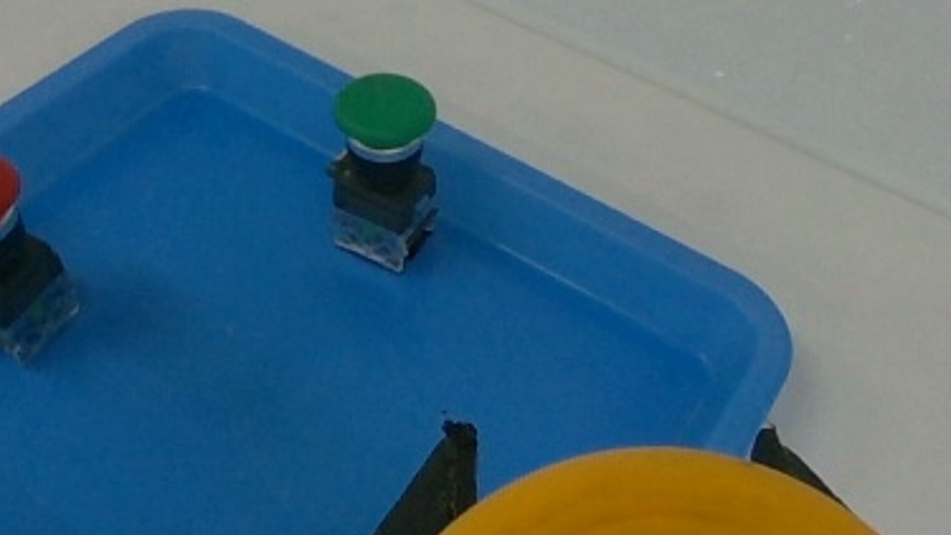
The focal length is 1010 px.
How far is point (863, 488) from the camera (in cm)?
37.9
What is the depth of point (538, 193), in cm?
41.9
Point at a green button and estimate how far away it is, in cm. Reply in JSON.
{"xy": [386, 112], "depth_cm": 37.3}
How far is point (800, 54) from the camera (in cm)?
50.6
